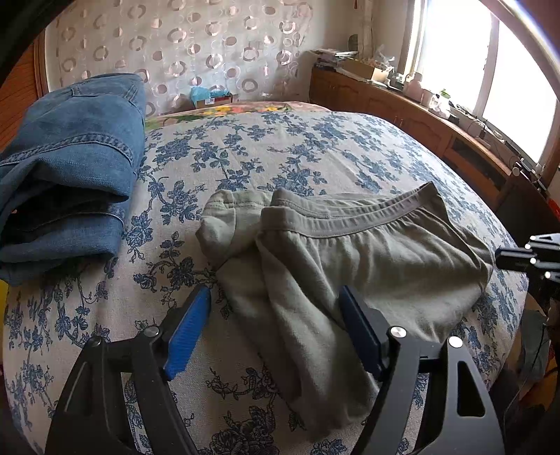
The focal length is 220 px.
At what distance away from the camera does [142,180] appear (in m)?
0.18

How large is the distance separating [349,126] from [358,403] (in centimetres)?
37.1

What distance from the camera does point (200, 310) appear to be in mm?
100

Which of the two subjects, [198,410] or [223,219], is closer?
[198,410]

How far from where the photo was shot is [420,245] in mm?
149

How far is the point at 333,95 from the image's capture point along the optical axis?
1.55 metres

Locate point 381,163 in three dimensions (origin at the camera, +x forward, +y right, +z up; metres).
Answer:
(0.247, 0.139, 0.094)

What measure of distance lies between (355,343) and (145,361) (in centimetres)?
8.7

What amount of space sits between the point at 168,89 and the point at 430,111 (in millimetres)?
1916

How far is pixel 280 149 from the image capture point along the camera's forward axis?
0.780 feet

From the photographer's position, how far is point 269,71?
4.886 feet

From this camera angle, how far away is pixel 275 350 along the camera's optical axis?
9.8 centimetres

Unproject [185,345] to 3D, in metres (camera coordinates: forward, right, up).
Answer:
(0.078, -0.038, -0.046)

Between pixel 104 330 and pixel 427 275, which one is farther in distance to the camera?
pixel 427 275

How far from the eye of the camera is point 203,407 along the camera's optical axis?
78 mm

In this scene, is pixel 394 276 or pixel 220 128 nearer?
pixel 394 276

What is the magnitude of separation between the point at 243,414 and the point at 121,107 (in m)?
0.23
